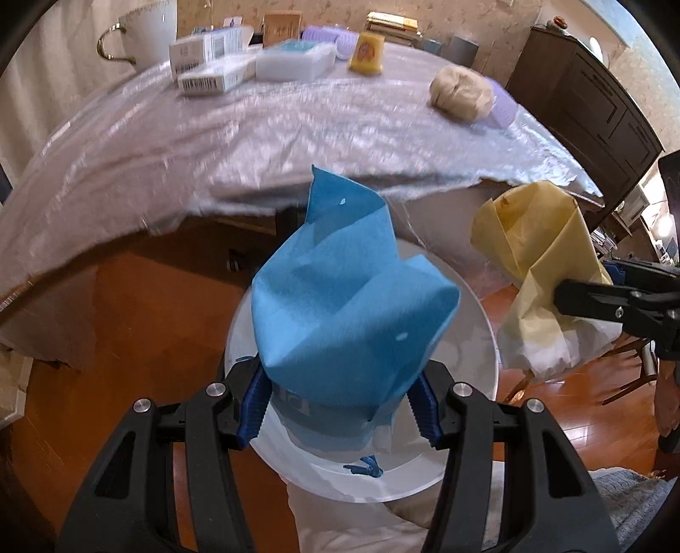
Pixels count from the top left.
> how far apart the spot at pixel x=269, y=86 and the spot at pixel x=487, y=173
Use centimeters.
about 16.1 centimeters
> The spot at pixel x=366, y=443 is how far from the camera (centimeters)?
about 8.3 centimeters
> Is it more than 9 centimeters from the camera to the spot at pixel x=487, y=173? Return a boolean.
true
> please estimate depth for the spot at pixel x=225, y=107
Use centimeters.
about 12.8 centimeters
